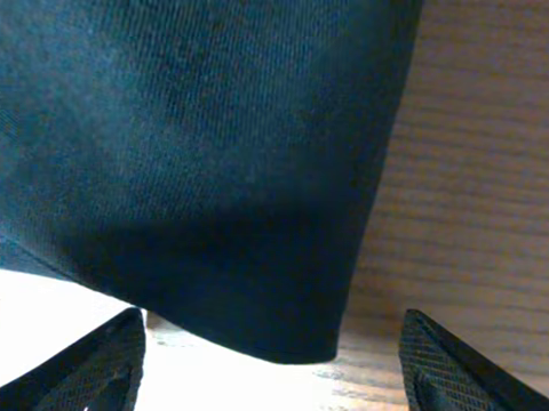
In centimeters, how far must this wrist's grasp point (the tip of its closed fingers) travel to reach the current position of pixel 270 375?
1.7

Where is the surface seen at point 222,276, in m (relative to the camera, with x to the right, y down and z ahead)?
(-0.013, 0.018, 0.094)

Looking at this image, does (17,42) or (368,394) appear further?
(368,394)

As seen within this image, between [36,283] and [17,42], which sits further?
[36,283]

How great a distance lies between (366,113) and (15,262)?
0.098 metres

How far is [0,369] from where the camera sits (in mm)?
107

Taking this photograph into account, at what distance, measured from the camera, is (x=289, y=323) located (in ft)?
0.320

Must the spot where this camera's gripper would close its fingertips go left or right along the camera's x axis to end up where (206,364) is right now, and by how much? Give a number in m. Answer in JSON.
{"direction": "left", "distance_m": 0.018}

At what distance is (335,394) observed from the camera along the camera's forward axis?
10.5 centimetres

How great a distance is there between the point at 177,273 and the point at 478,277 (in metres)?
0.078

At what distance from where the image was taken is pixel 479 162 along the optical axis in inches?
3.62

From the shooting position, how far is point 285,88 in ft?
0.264

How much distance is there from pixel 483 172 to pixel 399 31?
0.041 meters

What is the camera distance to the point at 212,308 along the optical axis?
0.316 ft

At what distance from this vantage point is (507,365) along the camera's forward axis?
0.102 meters

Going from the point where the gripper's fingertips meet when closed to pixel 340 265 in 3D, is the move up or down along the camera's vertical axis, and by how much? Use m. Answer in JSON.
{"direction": "up", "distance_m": 0.019}

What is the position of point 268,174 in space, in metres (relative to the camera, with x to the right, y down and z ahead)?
(-0.001, -0.007, 0.086)

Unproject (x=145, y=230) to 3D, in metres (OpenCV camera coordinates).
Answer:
(-0.032, 0.006, 0.091)

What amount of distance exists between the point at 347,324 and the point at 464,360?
0.036 m

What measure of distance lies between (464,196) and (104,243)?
0.300 feet

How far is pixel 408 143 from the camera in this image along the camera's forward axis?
0.301 ft

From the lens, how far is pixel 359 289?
3.90 inches

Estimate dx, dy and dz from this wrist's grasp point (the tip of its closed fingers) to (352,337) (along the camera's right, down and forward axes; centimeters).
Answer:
(2.2, 0.2, 0.7)
